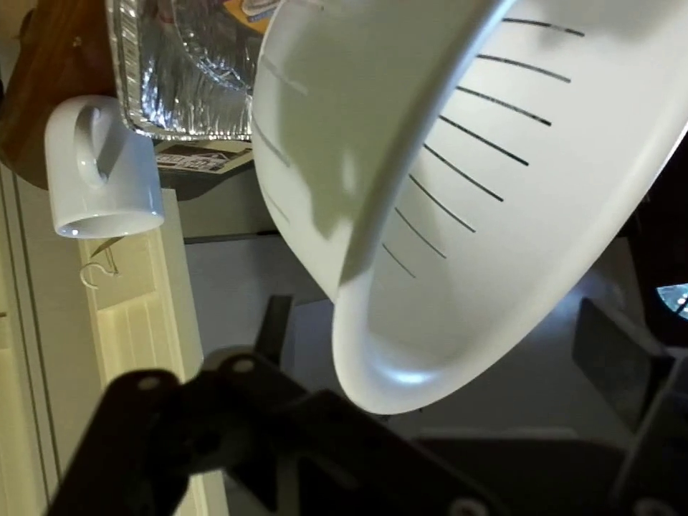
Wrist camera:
Relative to the point at (579, 471), how far back does the white colander near (466, 187) sit? Answer in a sentence. Behind the point at (579, 471), at a greater camera distance, sits the white colander near (466, 187), by 10.9 inches.
Please tell me the depth of the point at (299, 165) as seen from the camera. Answer in a sentence. In this image, the depth of the point at (299, 165) is roughly 7.7 inches.
How far apart, point to point, are the white colander near (466, 187) and the point at (2, 393)? Answer in a sentence. The vector from the white colander near (466, 187) to the point at (2, 393) has a length of 64.7 inches.
Do you think the point at (590, 487) or the point at (284, 291) is closer to the camera? Answer in a sentence. Comparing the point at (590, 487) and the point at (284, 291), the smaller distance from the camera belongs to the point at (590, 487).
Taking depth into account, what's the distance between the point at (560, 142) and the point at (284, 291)? Answer in a sentence. Taking depth into account, the point at (560, 142) and the point at (284, 291) are 77.1 inches apart.
What's the z-distance of the point at (560, 142) from the camera? Answer in a sentence. The point at (560, 142) sits 13.2 inches from the camera.
